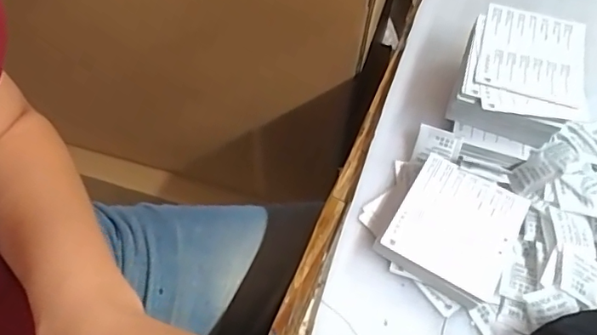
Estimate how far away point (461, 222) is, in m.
0.41
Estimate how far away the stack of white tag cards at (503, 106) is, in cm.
48.5
